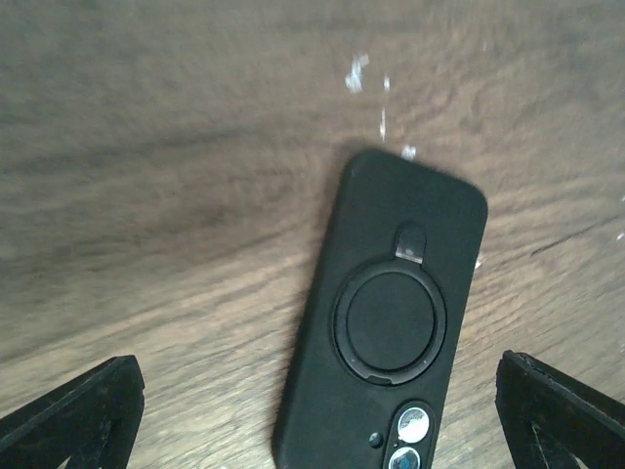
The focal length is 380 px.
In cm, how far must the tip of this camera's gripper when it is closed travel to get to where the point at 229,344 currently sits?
7.8

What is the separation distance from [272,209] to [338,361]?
72mm

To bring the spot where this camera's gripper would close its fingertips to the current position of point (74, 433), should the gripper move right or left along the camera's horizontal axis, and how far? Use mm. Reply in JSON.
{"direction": "left", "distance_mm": 45}

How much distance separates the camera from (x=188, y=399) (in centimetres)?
15.7

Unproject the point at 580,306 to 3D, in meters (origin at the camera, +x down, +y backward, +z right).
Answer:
(0.040, -0.220, 0.154)

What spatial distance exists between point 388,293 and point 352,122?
83mm

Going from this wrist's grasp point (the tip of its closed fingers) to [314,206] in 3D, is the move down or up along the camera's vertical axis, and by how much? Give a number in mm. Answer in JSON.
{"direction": "up", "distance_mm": 49}

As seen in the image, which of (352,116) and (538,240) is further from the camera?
(538,240)

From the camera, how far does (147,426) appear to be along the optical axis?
0.15 metres

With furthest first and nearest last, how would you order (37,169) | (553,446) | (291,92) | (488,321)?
(488,321) → (291,92) → (37,169) → (553,446)

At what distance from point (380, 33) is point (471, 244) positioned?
0.11 meters

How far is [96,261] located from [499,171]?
0.20 m

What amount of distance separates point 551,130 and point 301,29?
0.15m

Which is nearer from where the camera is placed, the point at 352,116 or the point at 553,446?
the point at 553,446

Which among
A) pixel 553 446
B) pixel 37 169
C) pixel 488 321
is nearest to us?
pixel 553 446

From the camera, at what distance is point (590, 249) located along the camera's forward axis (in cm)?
22.5

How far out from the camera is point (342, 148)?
0.596 feet

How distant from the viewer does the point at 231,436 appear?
0.16m

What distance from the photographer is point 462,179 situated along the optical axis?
0.20 metres

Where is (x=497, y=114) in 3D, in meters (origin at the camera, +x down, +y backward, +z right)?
(-0.068, -0.209, 0.100)

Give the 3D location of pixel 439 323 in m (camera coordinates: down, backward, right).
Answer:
(0.041, -0.180, 0.058)

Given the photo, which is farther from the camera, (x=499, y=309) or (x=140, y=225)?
(x=499, y=309)

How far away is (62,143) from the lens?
5.81 inches

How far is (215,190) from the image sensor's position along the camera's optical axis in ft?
0.54

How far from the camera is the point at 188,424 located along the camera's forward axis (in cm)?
15.6

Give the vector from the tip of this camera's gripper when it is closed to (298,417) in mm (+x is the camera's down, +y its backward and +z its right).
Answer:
(40, -64, -8)

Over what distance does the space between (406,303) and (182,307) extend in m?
0.10
